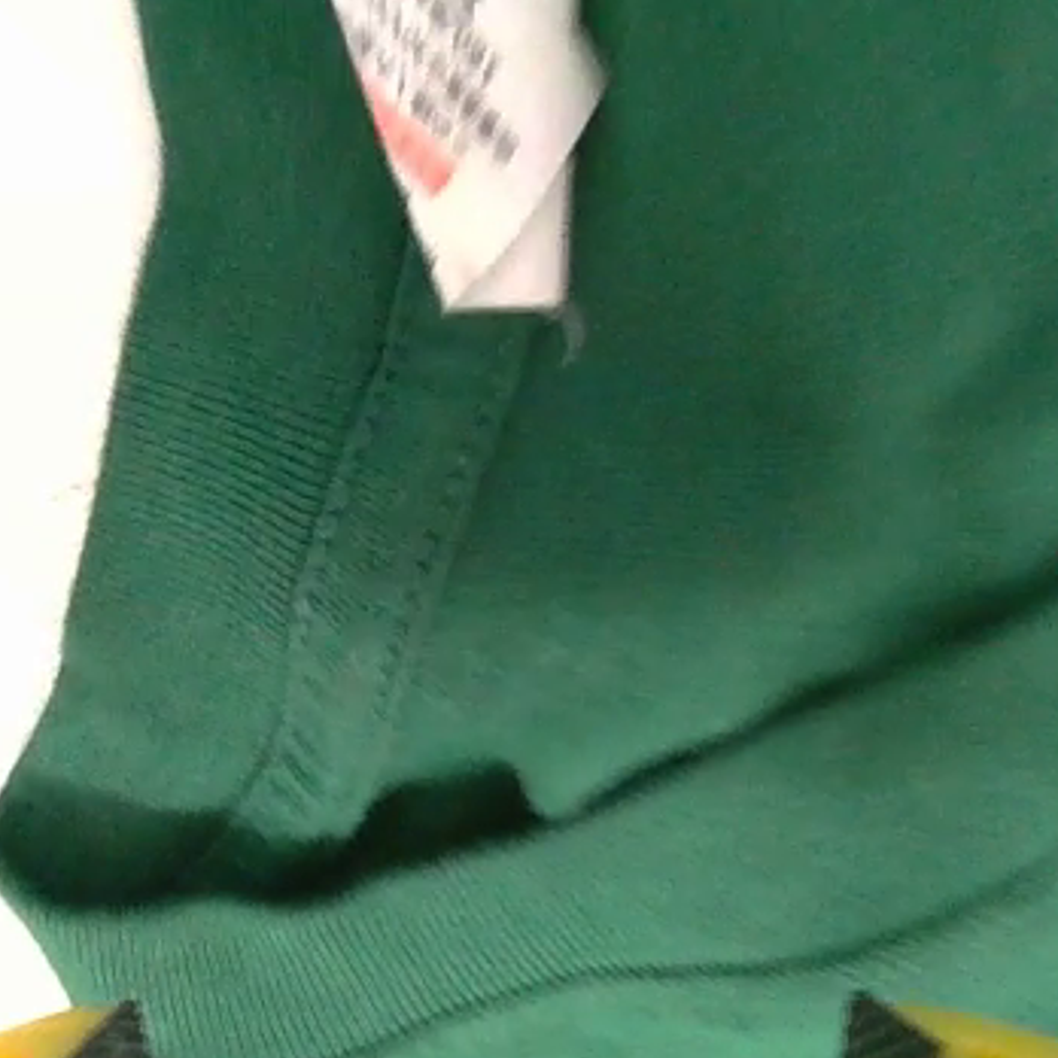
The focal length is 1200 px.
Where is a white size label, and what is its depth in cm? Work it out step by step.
Position in the image: (454, 1)
Edge pixels: (373, 109), (601, 71)
Size in pixels = sqrt((601 - 373)^2 + (109 - 71)^2) = 231 px
True size ≈ 1.6 cm
Distance = focal length * true size / size in pixels = 1200 * 1.6 / 231 = 8.3 cm
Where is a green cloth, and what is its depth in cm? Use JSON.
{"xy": [934, 615], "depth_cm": 10.1}
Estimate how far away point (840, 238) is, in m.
0.088
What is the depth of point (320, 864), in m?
0.120
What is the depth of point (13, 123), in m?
0.093
